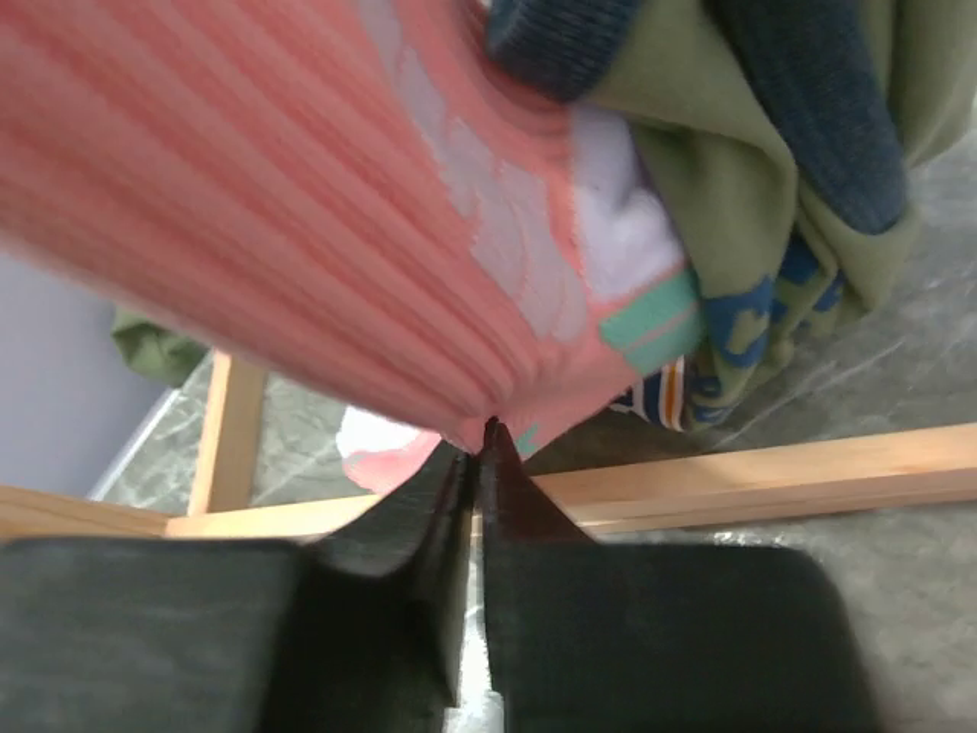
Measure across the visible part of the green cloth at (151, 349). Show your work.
Actual size ≈ 4.9 cm
Endpoints: (112, 330), (193, 370)
Size in the image = √((193 − 112)² + (370 − 330)²) = 90 px
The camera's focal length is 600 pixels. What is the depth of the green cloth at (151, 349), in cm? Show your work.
Depth = focal length × actual size ÷ size in the image = 600 × 4.9 ÷ 90 = 32.7 cm
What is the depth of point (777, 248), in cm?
11.7
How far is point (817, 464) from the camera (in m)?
0.164
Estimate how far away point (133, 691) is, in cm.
2.9
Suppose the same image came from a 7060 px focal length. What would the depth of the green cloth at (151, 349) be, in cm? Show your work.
Depth = focal length × actual size ÷ size in the image = 7060 × 4.9 ÷ 90 = 384.4 cm
